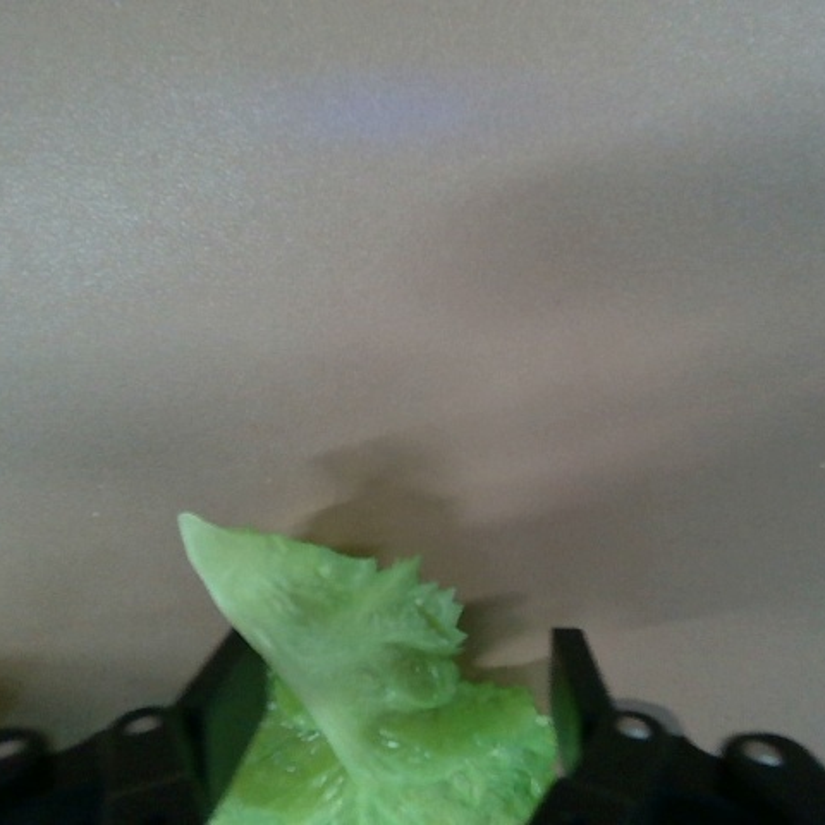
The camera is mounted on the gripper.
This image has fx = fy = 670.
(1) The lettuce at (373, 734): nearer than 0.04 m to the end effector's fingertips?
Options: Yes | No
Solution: Yes
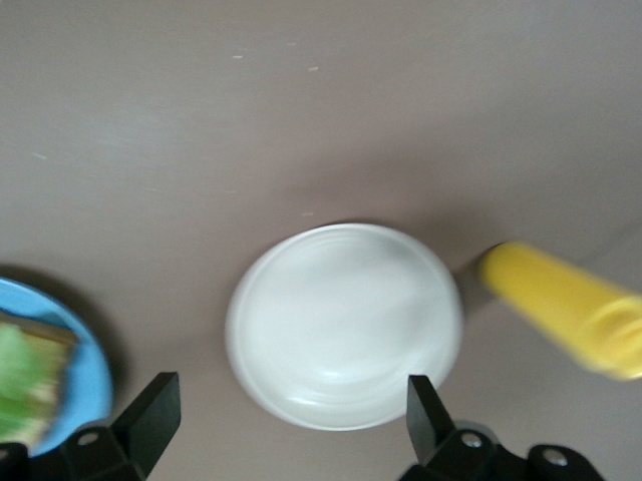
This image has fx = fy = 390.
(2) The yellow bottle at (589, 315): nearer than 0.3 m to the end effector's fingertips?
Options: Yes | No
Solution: Yes
